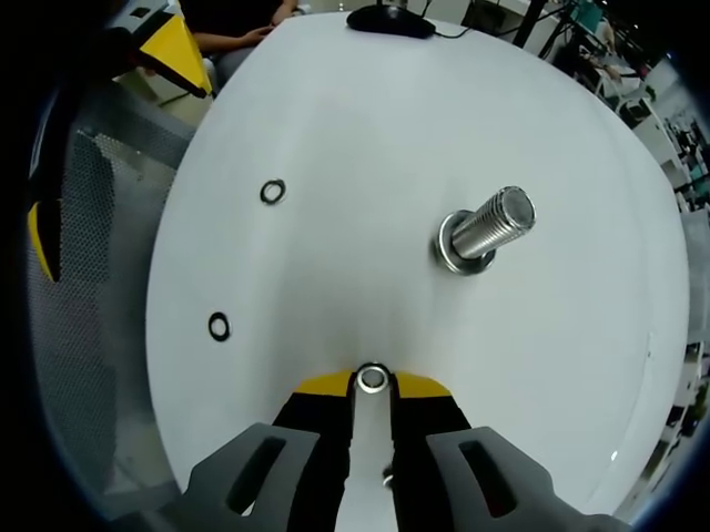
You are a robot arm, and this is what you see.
Question: Judge whether the point at [488, 441] lies more than 3 centimetres away from the camera. (yes/no)
Answer: yes

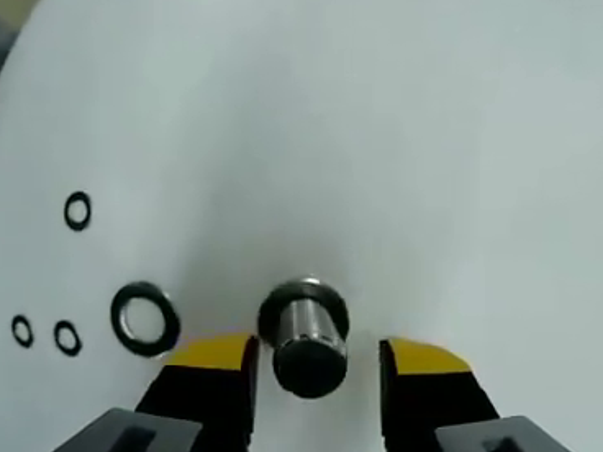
Question: Judge whether the point at [36, 120] lies more than 8.7 centimetres away from the camera. (yes/no)
Answer: yes

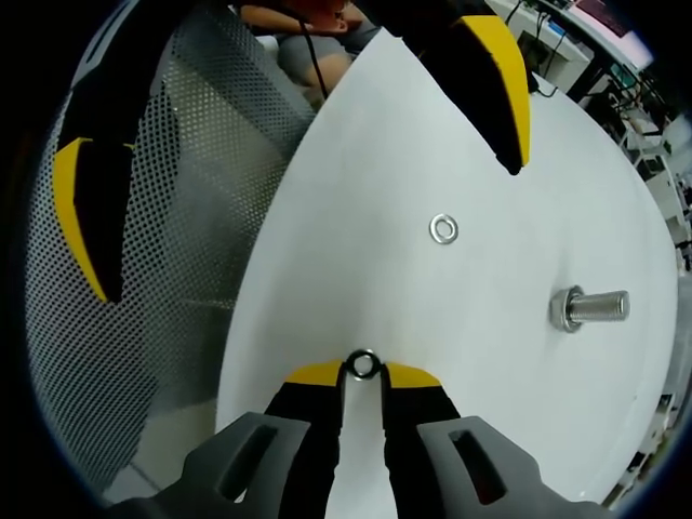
Question: Judge whether the point at [409, 332] lies more than 30 centimetres away from the camera. (yes/no)
Answer: no

